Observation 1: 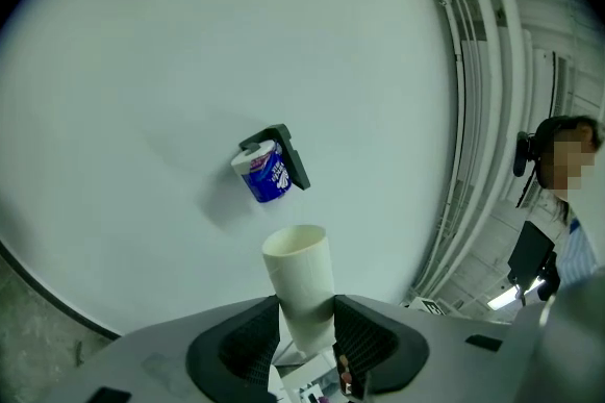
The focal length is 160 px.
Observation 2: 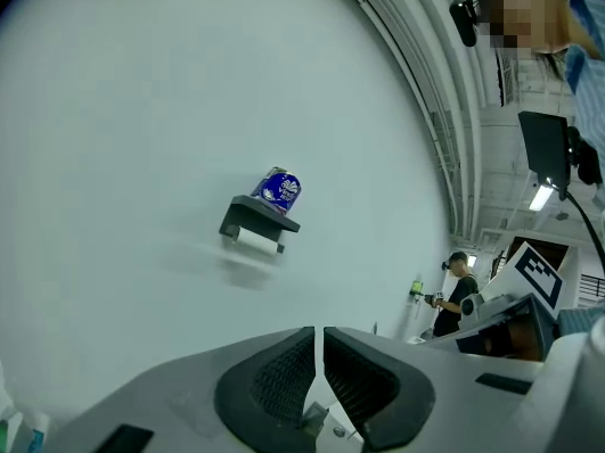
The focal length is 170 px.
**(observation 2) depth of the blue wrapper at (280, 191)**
38.7 cm.

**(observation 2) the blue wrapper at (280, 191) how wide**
9.0 cm.

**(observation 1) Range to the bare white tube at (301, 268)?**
8.2 cm.

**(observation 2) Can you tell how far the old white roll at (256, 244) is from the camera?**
37.2 cm.

